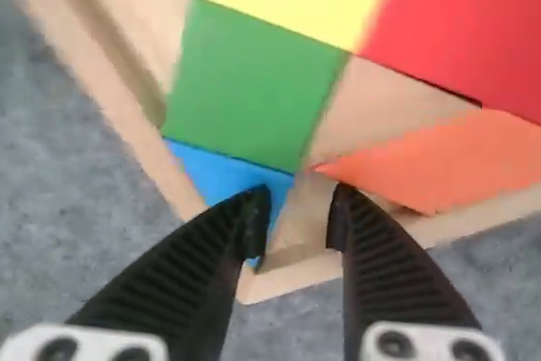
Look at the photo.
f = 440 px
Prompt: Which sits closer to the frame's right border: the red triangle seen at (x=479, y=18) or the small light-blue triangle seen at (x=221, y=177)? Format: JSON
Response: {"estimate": "the red triangle"}

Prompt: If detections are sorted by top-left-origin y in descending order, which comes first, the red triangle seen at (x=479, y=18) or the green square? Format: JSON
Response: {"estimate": "the green square"}

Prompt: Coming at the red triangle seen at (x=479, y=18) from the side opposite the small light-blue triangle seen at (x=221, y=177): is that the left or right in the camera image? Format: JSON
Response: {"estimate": "right"}

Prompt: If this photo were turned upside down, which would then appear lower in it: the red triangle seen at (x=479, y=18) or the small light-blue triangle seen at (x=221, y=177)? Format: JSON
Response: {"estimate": "the red triangle"}

